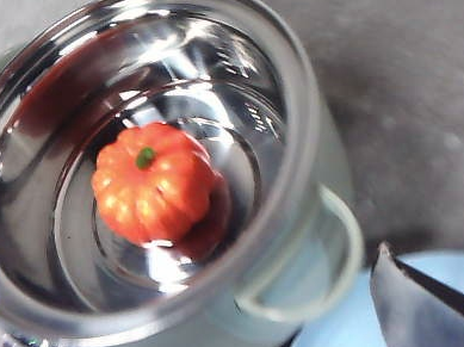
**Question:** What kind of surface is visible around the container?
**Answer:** A plain grey surface

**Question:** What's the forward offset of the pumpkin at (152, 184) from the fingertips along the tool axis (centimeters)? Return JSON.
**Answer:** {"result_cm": 18.7}

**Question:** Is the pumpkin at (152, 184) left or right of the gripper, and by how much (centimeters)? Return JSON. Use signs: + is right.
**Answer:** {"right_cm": -2.0}

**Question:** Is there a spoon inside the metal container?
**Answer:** No, there is no spoon inside it.

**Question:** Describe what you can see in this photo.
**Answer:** A small orange-red pumpkin with a green stem sits inside a shiny metal container that has a pale handle on its side. The container stands on a grey surface. Something light blue and part of a dark, pointed object show at the lower right.

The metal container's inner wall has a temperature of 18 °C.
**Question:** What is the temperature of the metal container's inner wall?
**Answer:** 18 °C

